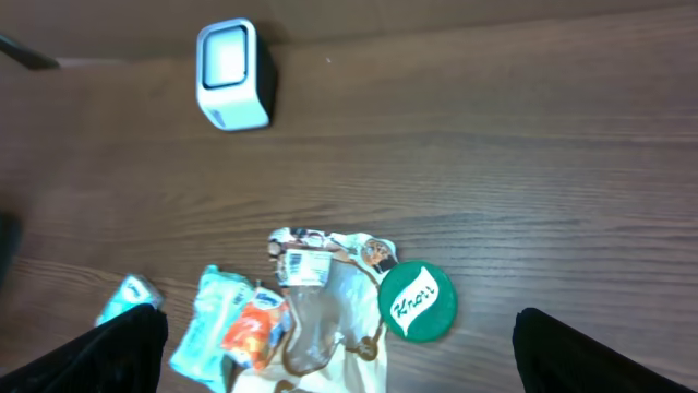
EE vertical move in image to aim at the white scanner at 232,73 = Up.
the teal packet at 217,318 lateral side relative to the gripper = Left.
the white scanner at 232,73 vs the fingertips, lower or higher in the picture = Higher.
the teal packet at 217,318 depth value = 40.4cm.
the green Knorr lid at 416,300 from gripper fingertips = 21.0cm.
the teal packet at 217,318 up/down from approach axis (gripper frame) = Down: 22.5cm.
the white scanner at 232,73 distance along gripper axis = 41.1cm.
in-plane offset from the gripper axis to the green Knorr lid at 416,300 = Right: 5.7cm, then down: 12.8cm.
